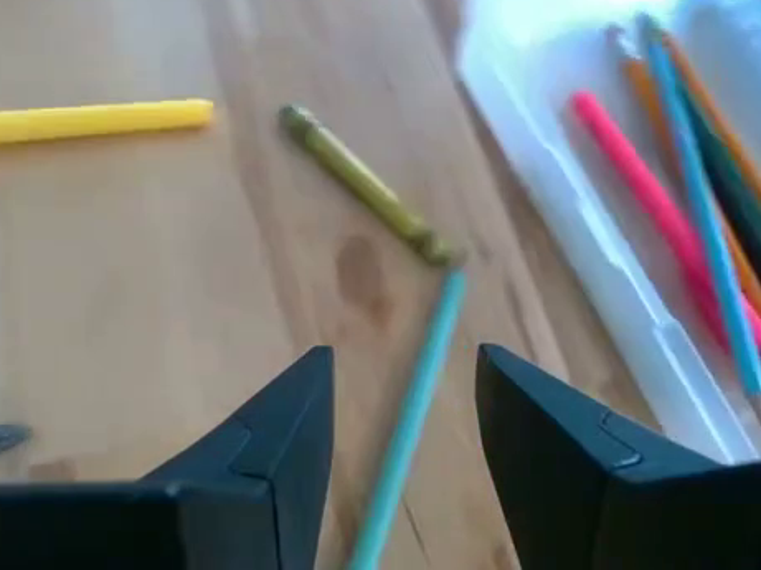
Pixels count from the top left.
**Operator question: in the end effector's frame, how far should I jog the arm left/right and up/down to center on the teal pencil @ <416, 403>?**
You'd move 0.9 cm to the right and 4.4 cm down.

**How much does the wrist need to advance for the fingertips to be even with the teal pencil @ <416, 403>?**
The teal pencil @ <416, 403>: 5.1 cm.

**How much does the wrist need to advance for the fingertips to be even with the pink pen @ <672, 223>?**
The pink pen @ <672, 223>: 11.0 cm.

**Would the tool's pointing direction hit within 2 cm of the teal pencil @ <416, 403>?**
No

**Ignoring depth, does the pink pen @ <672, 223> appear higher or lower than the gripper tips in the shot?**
The pink pen @ <672, 223> is higher in the shot.

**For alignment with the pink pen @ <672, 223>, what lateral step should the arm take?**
That's 11.5 cm to the right.

